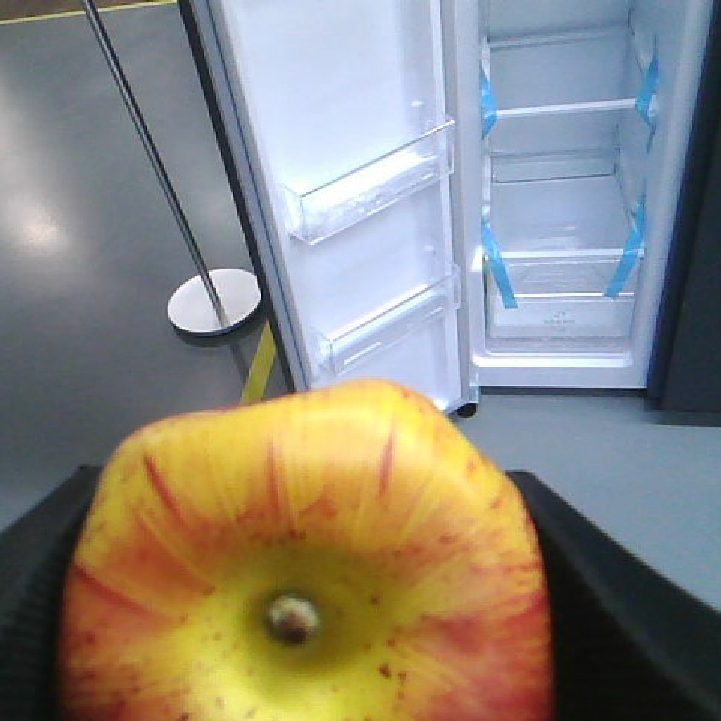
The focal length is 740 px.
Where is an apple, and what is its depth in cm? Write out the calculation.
Location: (302, 571)
Opposite edges: (75, 550), (538, 550)
Apparent size = 538 − 75 = 463 px
True size ≈ 5.8 cm
Depth = focal length × true size ÷ apparent size = 740 × 5.8 ÷ 463 = 9.3 cm
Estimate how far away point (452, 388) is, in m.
1.55
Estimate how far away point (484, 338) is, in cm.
157.5
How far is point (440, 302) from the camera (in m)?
1.34
